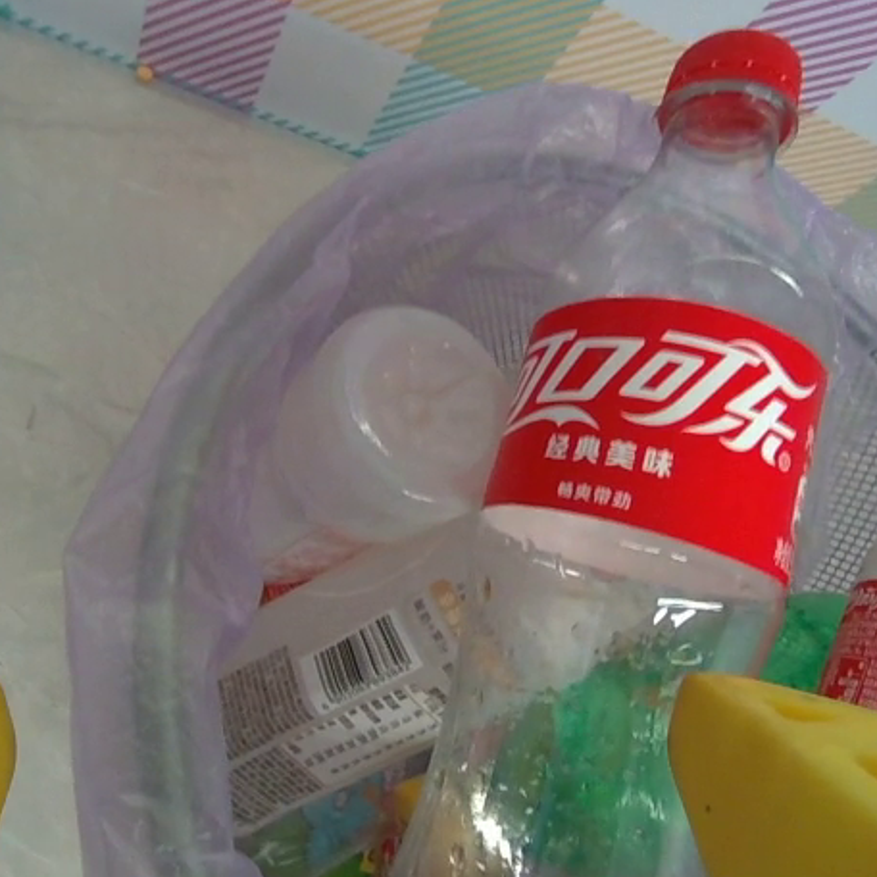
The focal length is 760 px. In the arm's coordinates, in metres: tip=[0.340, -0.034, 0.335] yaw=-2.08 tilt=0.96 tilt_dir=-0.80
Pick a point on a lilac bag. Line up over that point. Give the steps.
Lilac bag: at (143, 547)
Going straight down, the gripper lands at: (81, 772)
Offset right in the picture ≈ -0.022 m, ignoring height (the point only appears right of the landing spot because of the viewpoint)
Offset up in the picture ≈ 0.027 m
Picture right, in the arm's axes = (cos(yaw), sin(yaw)) = (cos(-2.08), sin(-2.08)) = (-0.487, -0.873)
Picture up, in the arm's axes = (-sin(yaw), cos(yaw)) = (0.873, -0.487)
Move = offset right * picture right + offset up * picture up = -0.022 * (-0.487, -0.873) + 0.027 * (0.873, -0.487) = (0.034, 0.006) m
New position = tip + move = (0.340, -0.034) + (0.034, 0.006) = (0.374, -0.028) m
Distance to move = sqrt(0.034^2 + 0.006^2) = 0.035 m
Lined up already (within 0.02 m)? 0.035 >= 0.02, so no
